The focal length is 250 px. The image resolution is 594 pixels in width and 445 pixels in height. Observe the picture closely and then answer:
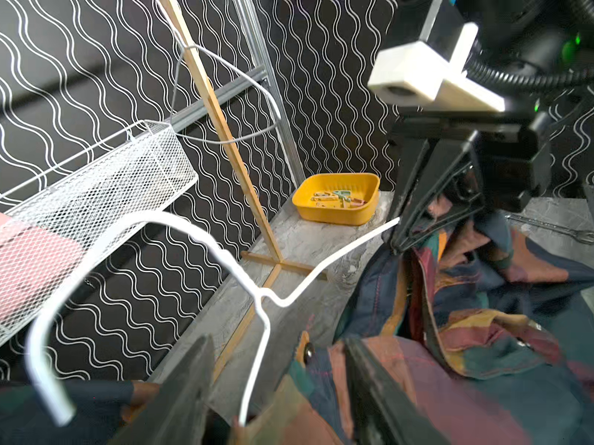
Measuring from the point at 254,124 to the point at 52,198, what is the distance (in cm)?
56.7

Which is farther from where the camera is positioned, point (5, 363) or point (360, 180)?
point (360, 180)

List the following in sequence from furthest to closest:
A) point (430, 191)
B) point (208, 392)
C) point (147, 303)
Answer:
point (147, 303) → point (430, 191) → point (208, 392)

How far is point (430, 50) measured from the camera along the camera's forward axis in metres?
0.15

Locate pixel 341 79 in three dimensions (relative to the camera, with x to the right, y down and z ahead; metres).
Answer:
(0.120, -0.369, 0.677)

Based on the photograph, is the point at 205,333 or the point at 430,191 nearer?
the point at 430,191

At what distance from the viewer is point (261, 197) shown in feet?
2.71

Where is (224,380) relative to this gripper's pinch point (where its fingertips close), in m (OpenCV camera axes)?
(-0.134, 0.237, 0.385)

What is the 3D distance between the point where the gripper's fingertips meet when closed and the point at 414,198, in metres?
0.16

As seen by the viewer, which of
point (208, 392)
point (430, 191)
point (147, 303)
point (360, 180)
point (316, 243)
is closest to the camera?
point (208, 392)

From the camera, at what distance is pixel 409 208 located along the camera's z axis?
0.20 m

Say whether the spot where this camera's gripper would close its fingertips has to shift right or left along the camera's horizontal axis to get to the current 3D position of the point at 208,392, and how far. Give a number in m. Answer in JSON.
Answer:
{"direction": "left", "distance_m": 0.026}

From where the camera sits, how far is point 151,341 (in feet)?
1.79

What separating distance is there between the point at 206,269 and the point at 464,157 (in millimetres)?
617

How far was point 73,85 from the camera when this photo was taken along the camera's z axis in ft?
1.29

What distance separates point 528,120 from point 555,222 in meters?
0.51

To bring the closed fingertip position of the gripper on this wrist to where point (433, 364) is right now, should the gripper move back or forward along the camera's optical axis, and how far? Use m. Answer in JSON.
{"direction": "forward", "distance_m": 0.099}

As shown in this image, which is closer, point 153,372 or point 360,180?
point 153,372

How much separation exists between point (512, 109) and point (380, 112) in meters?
0.55

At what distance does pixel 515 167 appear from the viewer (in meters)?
0.19

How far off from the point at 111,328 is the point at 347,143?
75.2 centimetres

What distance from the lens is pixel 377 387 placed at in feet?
0.23

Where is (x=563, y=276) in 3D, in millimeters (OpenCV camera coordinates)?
(271, 51, 278)

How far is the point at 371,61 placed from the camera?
0.61 metres

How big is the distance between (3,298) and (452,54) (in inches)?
19.00

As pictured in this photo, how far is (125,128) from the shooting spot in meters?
0.47

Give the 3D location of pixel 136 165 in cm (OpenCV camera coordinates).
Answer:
(-25.6, -8.5, 37.3)
